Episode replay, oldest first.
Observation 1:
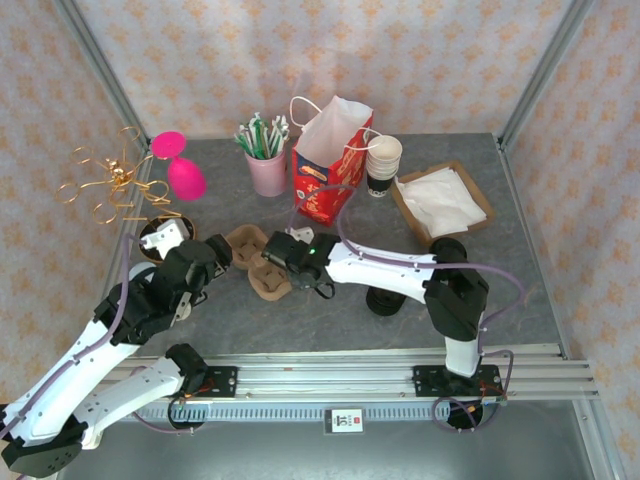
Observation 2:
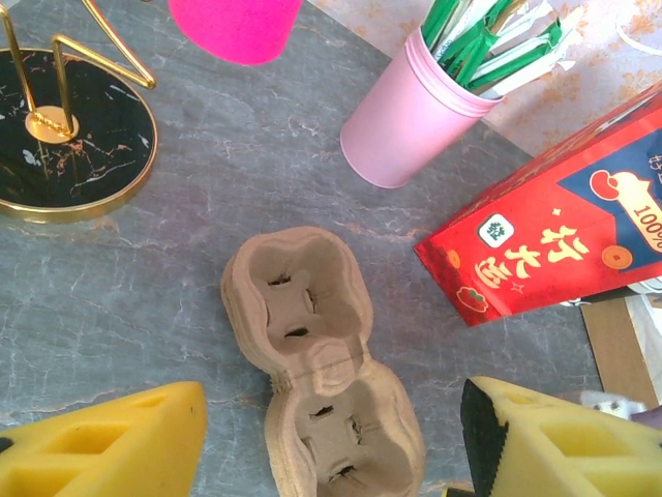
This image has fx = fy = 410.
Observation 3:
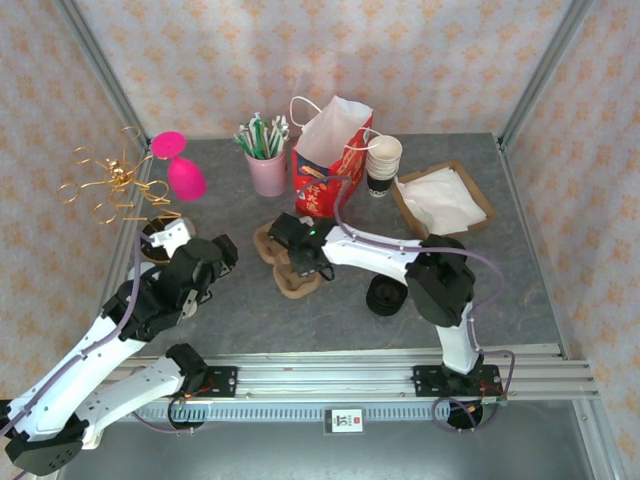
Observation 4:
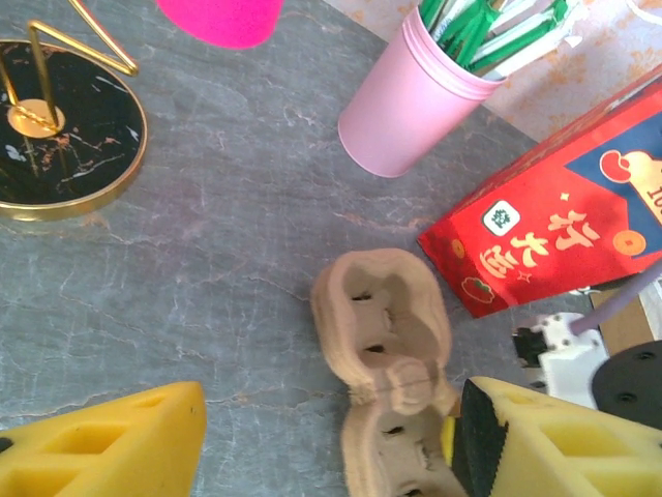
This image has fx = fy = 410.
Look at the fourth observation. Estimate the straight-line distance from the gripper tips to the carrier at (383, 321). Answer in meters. 0.267 metres.
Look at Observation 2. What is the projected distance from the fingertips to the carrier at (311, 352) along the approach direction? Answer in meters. 0.155 metres.
